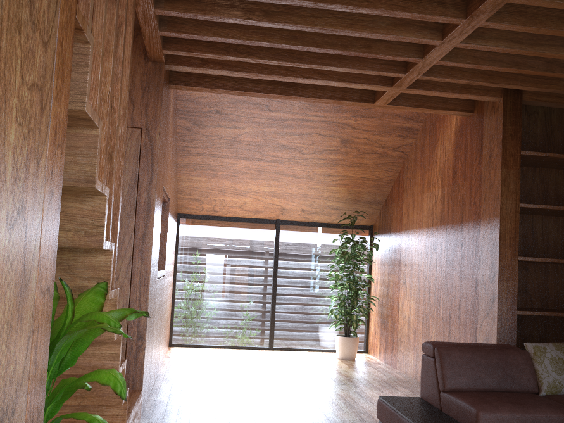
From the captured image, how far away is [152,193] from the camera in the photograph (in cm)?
363

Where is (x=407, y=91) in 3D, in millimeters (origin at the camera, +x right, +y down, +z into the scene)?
(893, -854, 4034)

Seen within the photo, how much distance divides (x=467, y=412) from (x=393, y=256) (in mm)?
3128

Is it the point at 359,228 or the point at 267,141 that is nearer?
the point at 267,141

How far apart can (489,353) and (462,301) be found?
937 millimetres

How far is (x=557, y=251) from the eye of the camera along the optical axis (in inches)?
175

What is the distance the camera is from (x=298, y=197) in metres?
6.43

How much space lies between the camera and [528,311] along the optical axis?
3941 mm

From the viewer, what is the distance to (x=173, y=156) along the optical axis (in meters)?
5.22

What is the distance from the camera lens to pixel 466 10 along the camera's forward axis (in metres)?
2.86

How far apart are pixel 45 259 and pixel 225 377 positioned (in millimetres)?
3988

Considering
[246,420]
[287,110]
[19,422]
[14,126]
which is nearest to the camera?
[14,126]

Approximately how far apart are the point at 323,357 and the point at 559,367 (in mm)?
3152

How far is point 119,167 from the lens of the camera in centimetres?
238

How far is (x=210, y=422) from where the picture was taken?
3493mm

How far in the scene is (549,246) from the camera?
445 cm

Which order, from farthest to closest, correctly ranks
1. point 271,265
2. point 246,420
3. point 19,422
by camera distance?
point 271,265 → point 246,420 → point 19,422

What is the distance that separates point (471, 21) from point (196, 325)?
4.76 meters

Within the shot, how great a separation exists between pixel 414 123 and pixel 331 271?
1.99 m

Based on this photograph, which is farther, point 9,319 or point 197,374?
point 197,374

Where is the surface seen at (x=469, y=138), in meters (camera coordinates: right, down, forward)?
(1.50, -0.58, 4.52)

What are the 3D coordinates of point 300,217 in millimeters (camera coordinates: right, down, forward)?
(228, 73, 6750)

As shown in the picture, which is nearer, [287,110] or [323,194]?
[287,110]
